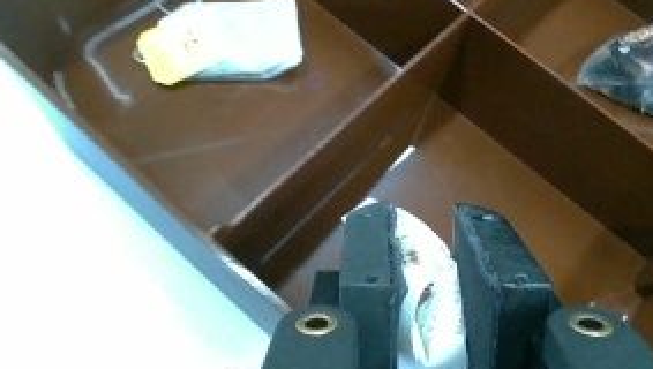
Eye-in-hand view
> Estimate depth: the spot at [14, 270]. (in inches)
about 7.3 inches
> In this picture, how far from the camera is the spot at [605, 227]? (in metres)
about 0.199 metres
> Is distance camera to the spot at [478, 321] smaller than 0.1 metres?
yep
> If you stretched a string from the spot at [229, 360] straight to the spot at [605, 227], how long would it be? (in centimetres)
about 15.9 centimetres
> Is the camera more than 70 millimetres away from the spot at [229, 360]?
yep
